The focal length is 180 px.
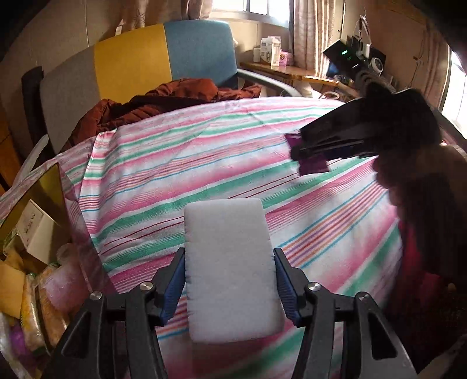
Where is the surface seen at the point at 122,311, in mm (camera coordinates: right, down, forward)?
(-49, 49, 60)

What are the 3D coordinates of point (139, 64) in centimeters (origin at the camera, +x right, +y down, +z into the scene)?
(-43.8, -67.7, 59.2)

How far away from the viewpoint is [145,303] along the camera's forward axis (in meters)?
0.06

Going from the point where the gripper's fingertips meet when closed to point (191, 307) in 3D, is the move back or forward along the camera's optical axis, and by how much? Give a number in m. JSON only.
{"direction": "back", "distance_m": 0.041}

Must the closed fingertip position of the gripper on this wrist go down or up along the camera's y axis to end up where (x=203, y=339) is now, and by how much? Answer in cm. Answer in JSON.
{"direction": "down", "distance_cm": 4.2}

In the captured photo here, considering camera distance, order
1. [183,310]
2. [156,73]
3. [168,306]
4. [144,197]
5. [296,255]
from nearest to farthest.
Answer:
[168,306]
[183,310]
[296,255]
[144,197]
[156,73]

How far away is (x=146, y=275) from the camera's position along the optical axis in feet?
0.47

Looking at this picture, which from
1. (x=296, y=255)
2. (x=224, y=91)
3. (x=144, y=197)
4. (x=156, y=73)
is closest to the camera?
(x=296, y=255)

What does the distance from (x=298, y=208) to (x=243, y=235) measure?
0.357ft

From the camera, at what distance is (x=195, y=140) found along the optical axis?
28.7 centimetres

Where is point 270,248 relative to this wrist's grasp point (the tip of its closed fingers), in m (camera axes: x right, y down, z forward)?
(0.027, -0.005, -0.018)

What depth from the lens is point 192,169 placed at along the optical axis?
23.9 cm

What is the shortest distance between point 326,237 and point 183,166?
0.20 m

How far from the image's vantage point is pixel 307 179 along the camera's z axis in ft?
0.77

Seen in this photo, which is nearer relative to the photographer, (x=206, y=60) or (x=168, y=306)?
(x=168, y=306)

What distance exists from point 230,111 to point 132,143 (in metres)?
0.23

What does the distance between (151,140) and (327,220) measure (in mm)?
307

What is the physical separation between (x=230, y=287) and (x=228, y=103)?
440 millimetres

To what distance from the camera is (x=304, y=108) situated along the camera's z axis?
1.398ft

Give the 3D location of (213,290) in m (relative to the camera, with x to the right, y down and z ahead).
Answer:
(-0.009, 0.051, 0.096)

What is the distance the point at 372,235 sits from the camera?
0.556 feet

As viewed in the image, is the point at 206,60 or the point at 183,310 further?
the point at 206,60

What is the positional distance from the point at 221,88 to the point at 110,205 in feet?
2.02

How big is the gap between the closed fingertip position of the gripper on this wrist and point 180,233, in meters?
0.07

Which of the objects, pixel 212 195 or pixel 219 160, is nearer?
pixel 212 195

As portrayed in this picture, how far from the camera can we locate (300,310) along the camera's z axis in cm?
6.4

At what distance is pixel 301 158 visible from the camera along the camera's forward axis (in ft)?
0.66
